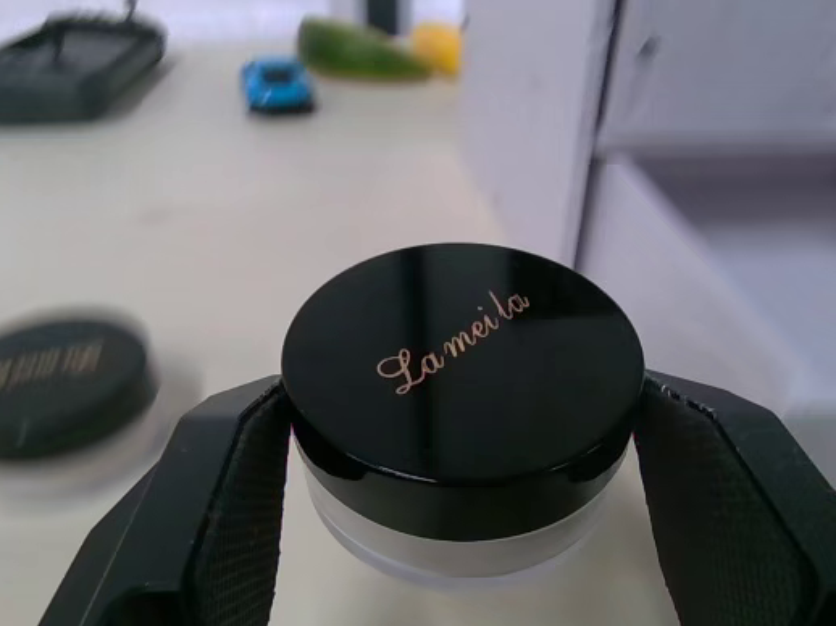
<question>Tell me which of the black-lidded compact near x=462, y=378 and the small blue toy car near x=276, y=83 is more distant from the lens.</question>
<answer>The small blue toy car.</answer>
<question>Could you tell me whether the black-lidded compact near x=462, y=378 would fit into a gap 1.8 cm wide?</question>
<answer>No.</answer>
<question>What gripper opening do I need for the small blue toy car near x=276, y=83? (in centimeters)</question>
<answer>4.6 cm.</answer>
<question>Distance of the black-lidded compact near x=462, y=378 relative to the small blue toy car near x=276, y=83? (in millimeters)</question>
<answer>389 mm.</answer>
